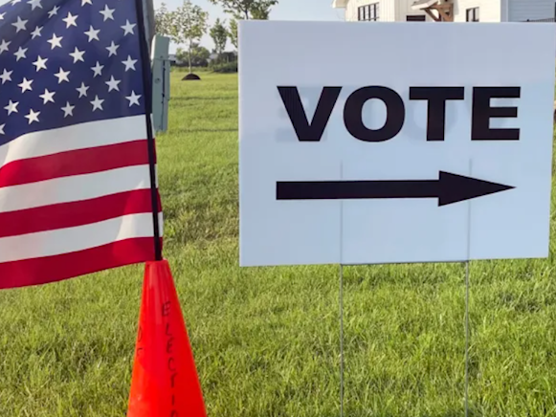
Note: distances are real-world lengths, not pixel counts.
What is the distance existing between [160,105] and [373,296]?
288 inches

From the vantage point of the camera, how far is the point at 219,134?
12.8 m

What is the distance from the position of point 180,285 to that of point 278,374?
150 cm

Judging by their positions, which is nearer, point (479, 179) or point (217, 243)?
point (479, 179)

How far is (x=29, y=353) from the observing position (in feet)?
12.2

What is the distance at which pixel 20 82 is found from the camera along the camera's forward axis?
2584 mm

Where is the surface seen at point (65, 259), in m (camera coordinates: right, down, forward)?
(-0.75, 0.18, 2.62)

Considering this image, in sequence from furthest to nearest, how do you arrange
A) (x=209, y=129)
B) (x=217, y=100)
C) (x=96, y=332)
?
(x=217, y=100)
(x=209, y=129)
(x=96, y=332)

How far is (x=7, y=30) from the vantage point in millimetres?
2586

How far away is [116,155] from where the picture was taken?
8.58 ft

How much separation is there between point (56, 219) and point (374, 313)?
6.66 ft

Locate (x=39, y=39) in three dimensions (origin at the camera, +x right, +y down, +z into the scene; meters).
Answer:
(-0.85, -0.60, 2.60)

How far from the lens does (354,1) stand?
4231 cm

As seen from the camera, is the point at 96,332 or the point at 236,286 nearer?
the point at 96,332

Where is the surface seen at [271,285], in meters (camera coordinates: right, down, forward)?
(-0.04, 0.48, 4.70)

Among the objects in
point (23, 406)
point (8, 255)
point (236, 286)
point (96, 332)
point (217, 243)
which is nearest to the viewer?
point (8, 255)

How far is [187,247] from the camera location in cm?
583

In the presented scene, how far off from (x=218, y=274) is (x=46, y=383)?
1.72 metres

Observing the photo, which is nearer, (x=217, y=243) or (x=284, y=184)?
(x=284, y=184)

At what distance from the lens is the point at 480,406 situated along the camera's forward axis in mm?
3086

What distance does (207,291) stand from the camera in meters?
4.59

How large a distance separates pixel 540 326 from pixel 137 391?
2130 millimetres

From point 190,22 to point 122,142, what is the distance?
208 feet
